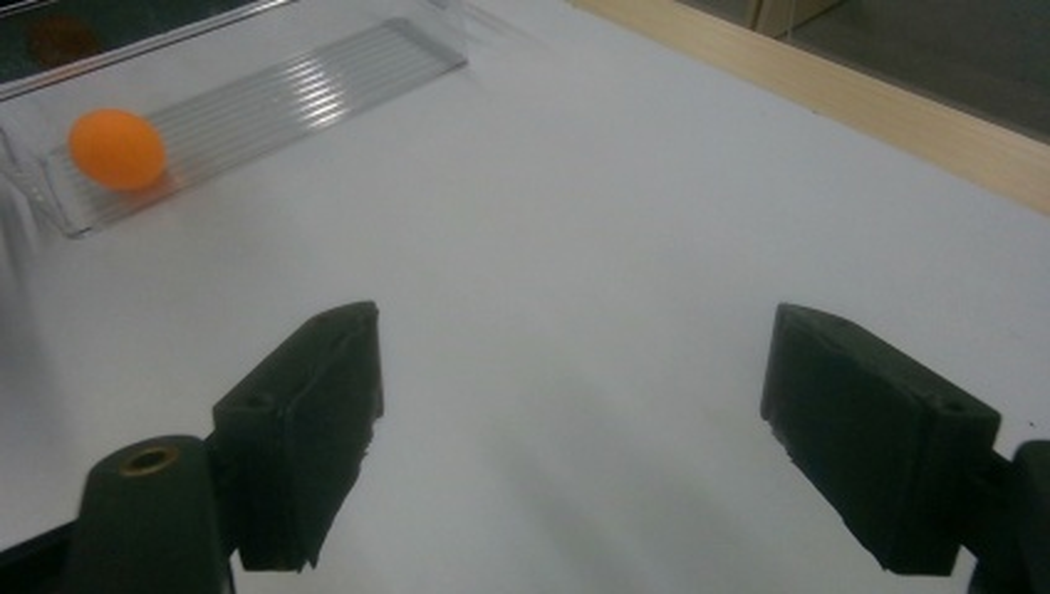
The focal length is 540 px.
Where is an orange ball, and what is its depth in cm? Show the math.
Pixel: (117, 154)
Endpoints: (116, 110), (116, 189)
Apparent size = 189 - 110 = 79 px
Real size: about 4.0 cm
Depth = focal length * real size / apparent size = 540 * 4.0 / 79 = 27.3 cm
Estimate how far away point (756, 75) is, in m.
0.373
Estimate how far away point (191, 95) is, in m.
0.349
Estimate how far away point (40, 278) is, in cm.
25.7
